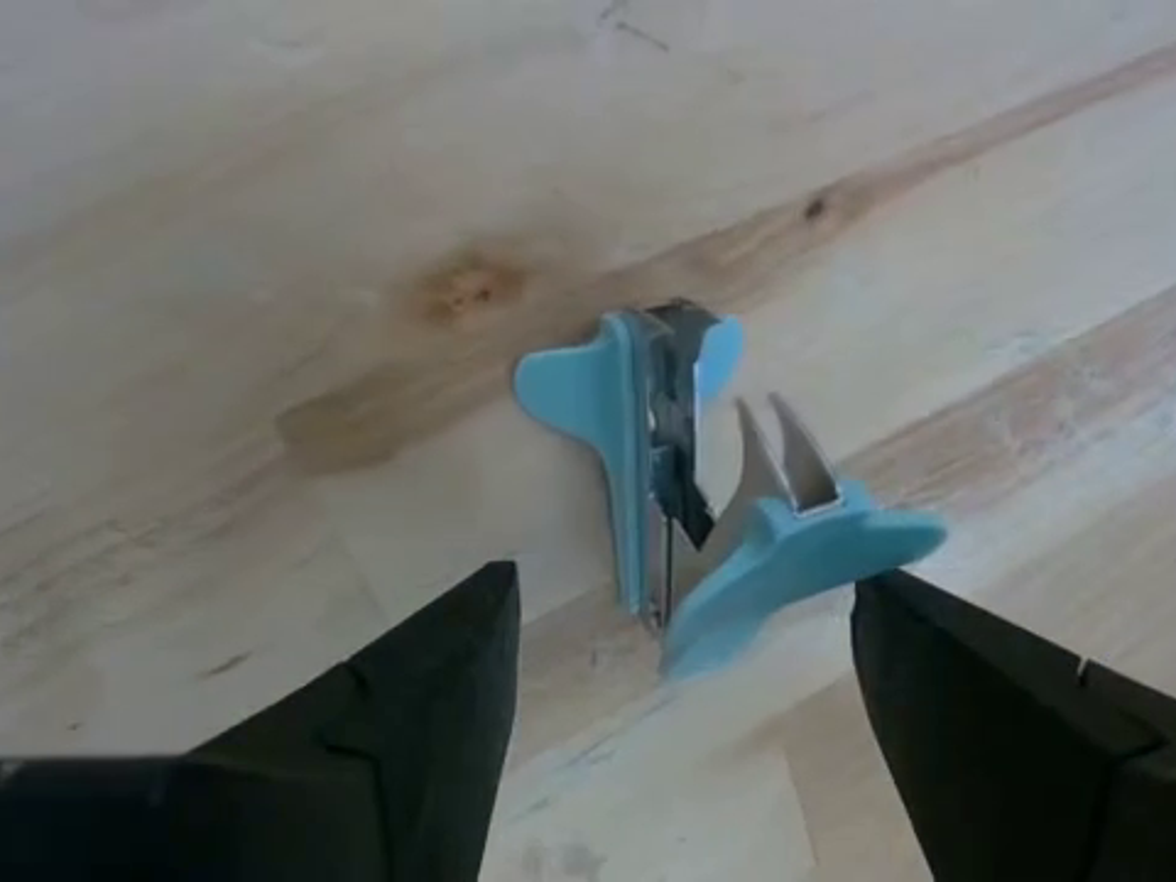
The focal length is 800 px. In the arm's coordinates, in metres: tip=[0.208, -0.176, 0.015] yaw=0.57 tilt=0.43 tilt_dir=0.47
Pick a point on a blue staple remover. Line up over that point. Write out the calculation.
Blue staple remover: at (679, 491)
Going straight down, the gripper lands at: (679, 588)
Error right in the picture ≈ 0.007 m
Error up in the picture ≈ 0.007 m
Picture right, in the arm's axes = (cos(yaw), sin(yaw)) = (cos(0.57), sin(0.57)) = (0.842, 0.540)
Picture up, in the arm's axes = (-sin(yaw), cos(yaw)) = (-0.540, 0.842)
Move = error right × picture right + error up × picture up = 0.007 × (0.842, 0.540) + 0.007 × (-0.540, 0.842) = (0.002, 0.010) m
Goal = tip + move = (0.208, -0.176) + (0.002, 0.010) = (0.210, -0.166) m
Distance to move = √(0.002² + 0.010²) = 0.010 m
Lined up already (within 0.02 m)? 0.010 < 0.02, so yes
